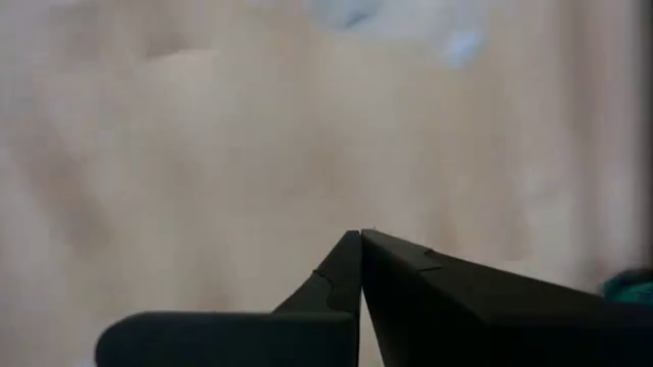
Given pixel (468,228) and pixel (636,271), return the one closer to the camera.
pixel (468,228)
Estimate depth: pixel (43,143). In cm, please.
16.7
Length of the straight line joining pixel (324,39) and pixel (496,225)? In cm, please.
18.3
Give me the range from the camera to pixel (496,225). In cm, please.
24.9
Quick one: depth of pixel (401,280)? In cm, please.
7.1
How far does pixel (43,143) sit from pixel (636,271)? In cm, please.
45.7
